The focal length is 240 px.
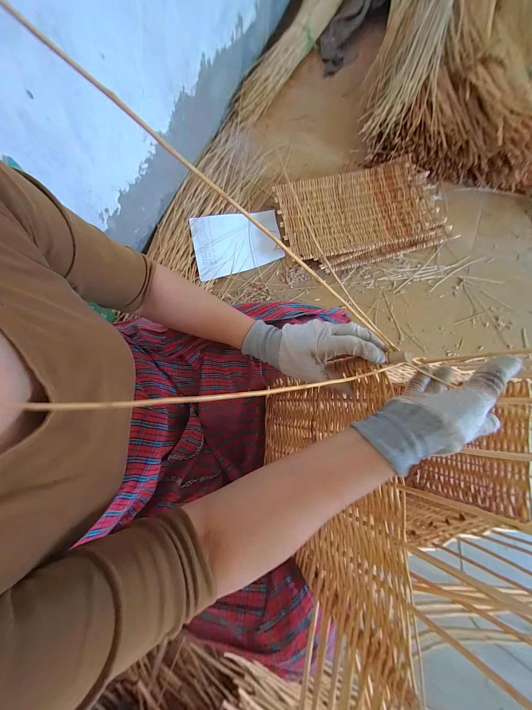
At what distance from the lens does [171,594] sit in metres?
0.19

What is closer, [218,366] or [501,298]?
[218,366]

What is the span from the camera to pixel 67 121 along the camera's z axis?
54.5cm

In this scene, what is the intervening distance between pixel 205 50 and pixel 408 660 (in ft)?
5.00

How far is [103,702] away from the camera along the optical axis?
611mm

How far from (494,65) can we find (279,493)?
1.54 metres

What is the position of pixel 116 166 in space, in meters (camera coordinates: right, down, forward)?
(-0.434, -0.546, 0.695)

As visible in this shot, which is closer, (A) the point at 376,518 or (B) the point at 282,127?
(A) the point at 376,518

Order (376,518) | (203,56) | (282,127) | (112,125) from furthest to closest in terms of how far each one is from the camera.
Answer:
(282,127) → (203,56) → (112,125) → (376,518)

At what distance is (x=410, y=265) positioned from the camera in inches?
36.51

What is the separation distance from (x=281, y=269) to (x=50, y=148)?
2.253ft

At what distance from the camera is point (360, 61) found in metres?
1.09

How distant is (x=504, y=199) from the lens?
3.172 feet

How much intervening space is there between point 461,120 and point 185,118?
999mm

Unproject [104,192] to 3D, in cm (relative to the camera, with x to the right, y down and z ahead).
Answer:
(-46.6, -46.7, 69.0)

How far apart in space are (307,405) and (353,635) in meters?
0.29

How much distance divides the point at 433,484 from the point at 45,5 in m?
1.40

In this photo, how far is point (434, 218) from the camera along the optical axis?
92.1cm

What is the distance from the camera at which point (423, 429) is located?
222 mm

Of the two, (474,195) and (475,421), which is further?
(474,195)

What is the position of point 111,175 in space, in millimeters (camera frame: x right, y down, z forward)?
(-446, -518, 692)

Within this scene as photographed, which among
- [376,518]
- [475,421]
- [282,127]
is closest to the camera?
[475,421]

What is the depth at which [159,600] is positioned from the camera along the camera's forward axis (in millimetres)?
182
